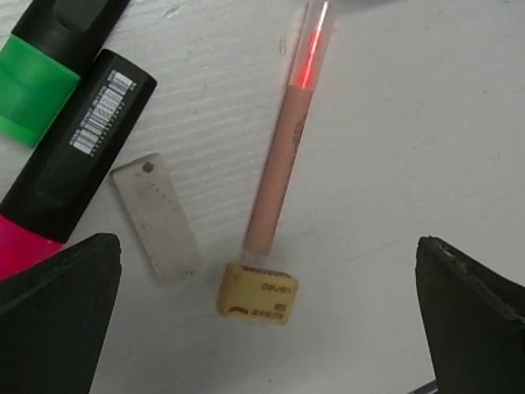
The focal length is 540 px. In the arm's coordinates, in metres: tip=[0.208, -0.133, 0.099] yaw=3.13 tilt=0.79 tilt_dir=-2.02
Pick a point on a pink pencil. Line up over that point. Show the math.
Pink pencil: at (317, 21)
Where the gripper would land: (190, 192)
Error right in the image ≈ 0.054 m
Error up in the image ≈ 0.072 m
Image right, in the arm's axes = (cos(yaw), sin(yaw)) = (cos(3.13), sin(3.13)) = (-1.000, 0.012)
Image up, in the arm's axes = (-sin(yaw), cos(yaw)) = (-0.012, -1.000)
Move = error right × image right + error up × image up = 0.054 × (-1.000, 0.012) + 0.072 × (-0.012, -1.000) = (-0.055, -0.071) m
New position = tip + move = (0.208, -0.133) + (-0.055, -0.071) = (0.153, -0.204) m
Length of the move = √((-0.055)² + (-0.071)²) = 0.090 m
Lined up before moving (within 0.02 m)? 0.090 ≥ 0.02, so no
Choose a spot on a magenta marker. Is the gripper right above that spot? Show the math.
Magenta marker: at (41, 210)
Where the gripper would land: (190, 192)
Error right in the image ≈ -0.059 m
Error up in the image ≈ 0.000 m
Image right, in the arm's axes = (cos(yaw), sin(yaw)) = (cos(3.13), sin(3.13)) = (-1.000, 0.012)
Image up, in the arm's axes = (-sin(yaw), cos(yaw)) = (-0.012, -1.000)
Move = error right × image right + error up × image up = -0.059 × (-1.000, 0.012) + 0.000 × (-0.012, -1.000) = (0.059, -0.001) m
New position = tip + move = (0.208, -0.133) + (0.059, -0.001) = (0.267, -0.134) m
Length of the move = √(0.059² + (-0.001)²) = 0.059 m
Lined up (within 0.02 m)? 0.059 ≥ 0.02, so no
